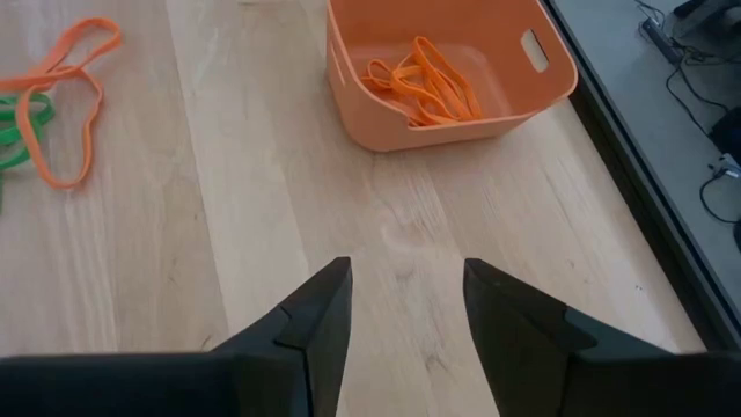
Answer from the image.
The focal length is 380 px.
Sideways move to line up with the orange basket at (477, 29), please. 0.070 metres to the right
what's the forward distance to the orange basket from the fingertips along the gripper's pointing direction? ~0.222 metres
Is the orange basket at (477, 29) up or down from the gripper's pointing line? up
